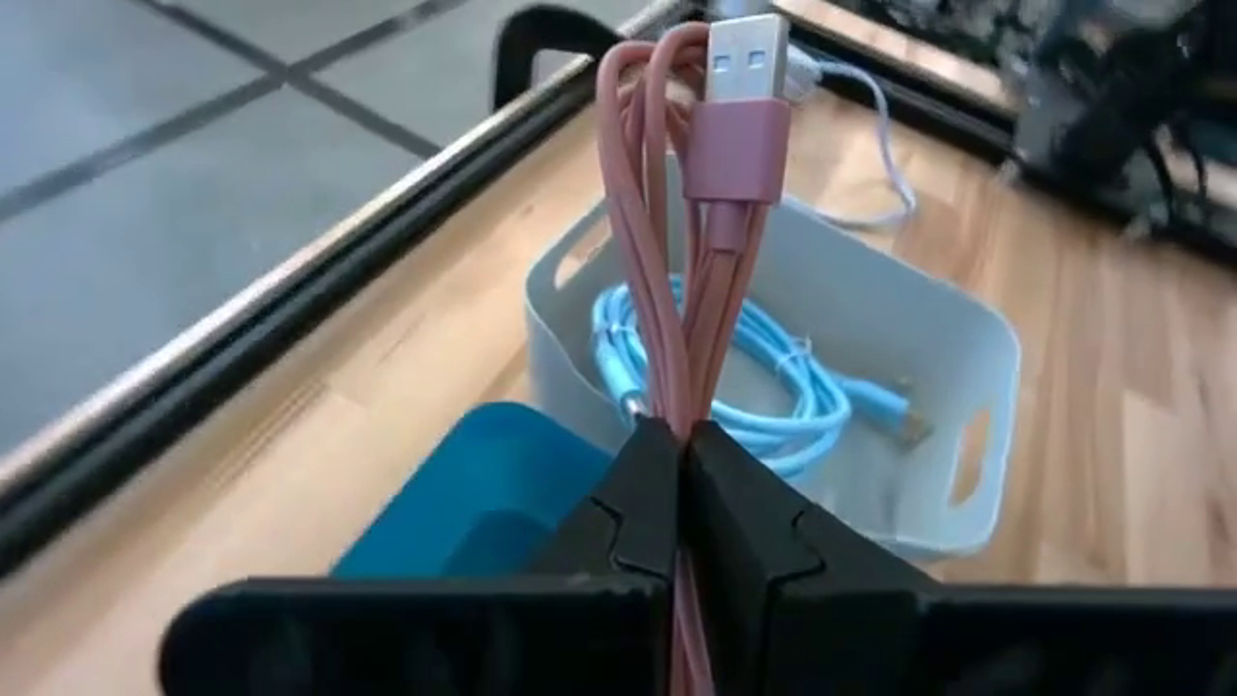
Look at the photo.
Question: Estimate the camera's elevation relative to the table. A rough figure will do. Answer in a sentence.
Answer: The camera is at 270 millimetres.

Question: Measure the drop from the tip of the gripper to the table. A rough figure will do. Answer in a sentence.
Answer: I'd estimate 175 millimetres.

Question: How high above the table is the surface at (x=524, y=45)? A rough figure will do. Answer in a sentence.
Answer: Its height is 19 millimetres.

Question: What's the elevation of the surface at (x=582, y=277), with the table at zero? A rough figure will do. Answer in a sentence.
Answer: It's 50 millimetres up.

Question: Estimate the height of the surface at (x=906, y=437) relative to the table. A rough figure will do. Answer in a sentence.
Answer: It's 17 millimetres up.

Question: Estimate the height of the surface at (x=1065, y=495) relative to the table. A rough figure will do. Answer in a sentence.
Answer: It's 0 millimetres up.

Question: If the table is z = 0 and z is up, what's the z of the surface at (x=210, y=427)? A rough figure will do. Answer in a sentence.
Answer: It's 0 millimetres up.

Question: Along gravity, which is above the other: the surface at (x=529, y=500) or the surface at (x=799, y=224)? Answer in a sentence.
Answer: It's the surface at (x=799, y=224).

